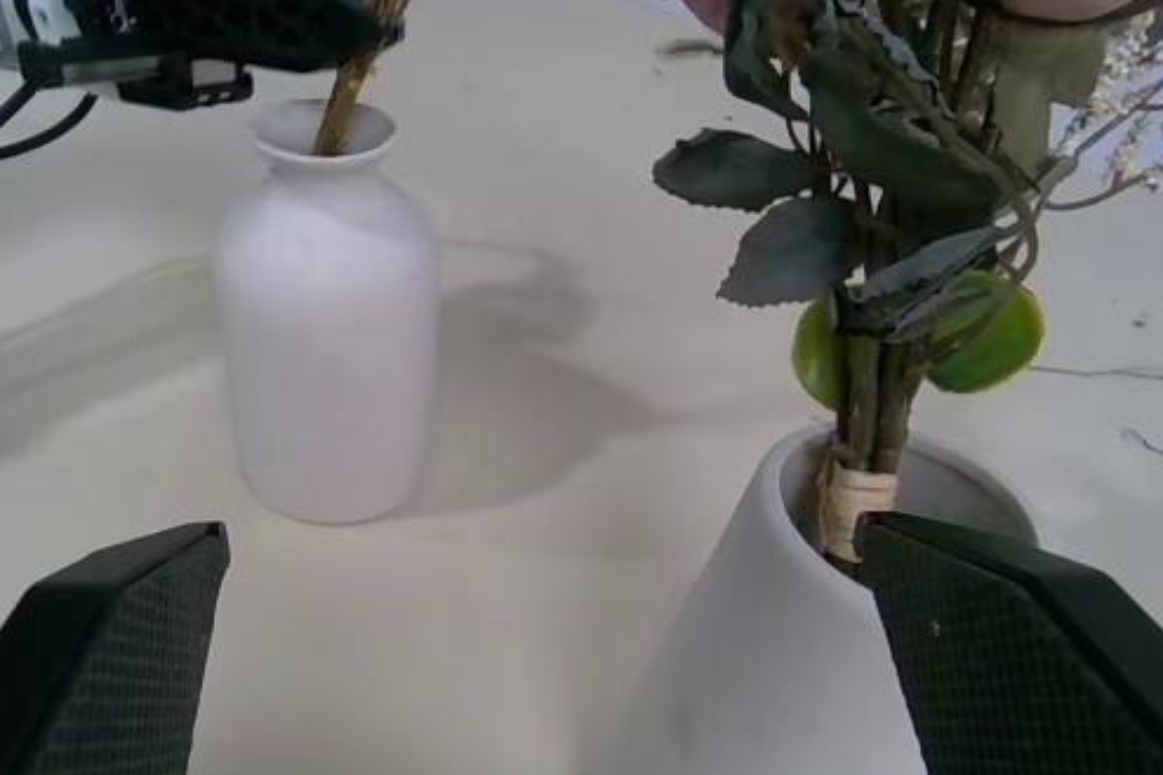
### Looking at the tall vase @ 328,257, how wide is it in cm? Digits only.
7.1

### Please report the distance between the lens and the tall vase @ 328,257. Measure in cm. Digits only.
28.2

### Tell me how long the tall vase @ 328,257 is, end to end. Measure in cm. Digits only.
14.3

